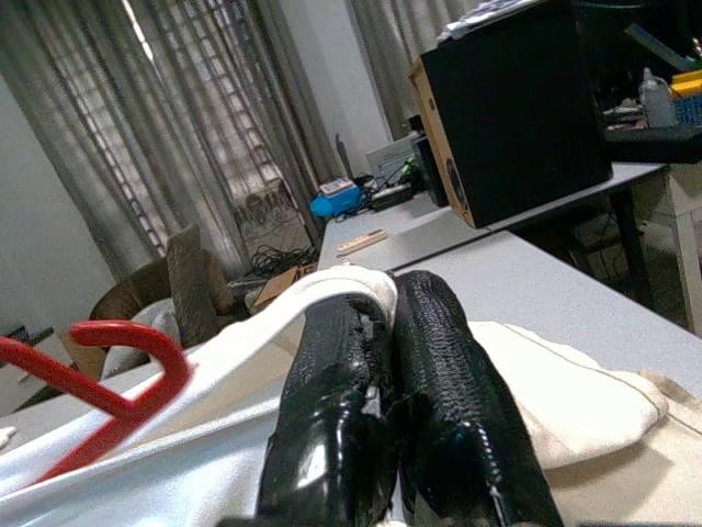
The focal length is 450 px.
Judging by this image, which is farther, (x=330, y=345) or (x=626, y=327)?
(x=626, y=327)

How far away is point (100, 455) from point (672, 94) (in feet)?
3.481

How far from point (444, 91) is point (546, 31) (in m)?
0.207

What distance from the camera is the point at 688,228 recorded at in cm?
84.2

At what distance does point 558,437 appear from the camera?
0.817 feet

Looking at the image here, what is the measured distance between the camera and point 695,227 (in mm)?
879

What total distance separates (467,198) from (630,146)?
0.342 meters

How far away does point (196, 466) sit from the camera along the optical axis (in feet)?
0.301

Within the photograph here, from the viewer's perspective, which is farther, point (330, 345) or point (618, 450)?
point (618, 450)

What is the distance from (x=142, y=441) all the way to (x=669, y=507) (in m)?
0.281

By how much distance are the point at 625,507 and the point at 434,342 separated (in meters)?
0.263

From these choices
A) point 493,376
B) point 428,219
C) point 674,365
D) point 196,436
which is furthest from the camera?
point 428,219

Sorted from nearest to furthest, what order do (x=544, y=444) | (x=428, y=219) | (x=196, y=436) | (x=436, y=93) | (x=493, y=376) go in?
(x=493, y=376)
(x=196, y=436)
(x=544, y=444)
(x=436, y=93)
(x=428, y=219)

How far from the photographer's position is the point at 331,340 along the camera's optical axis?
0.068 meters

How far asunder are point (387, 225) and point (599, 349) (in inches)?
32.35

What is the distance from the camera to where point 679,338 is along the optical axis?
372 millimetres

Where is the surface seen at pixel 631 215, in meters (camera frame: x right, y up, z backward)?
(0.557, 0.089, -0.873)

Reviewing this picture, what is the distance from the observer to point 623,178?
83.6 centimetres

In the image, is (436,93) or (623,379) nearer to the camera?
(623,379)

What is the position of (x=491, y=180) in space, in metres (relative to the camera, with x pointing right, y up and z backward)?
(0.274, 0.154, -0.854)

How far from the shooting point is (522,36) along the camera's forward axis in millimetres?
799

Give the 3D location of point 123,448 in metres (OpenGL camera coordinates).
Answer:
(-0.050, -0.042, -0.098)

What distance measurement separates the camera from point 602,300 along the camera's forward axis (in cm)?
47.5
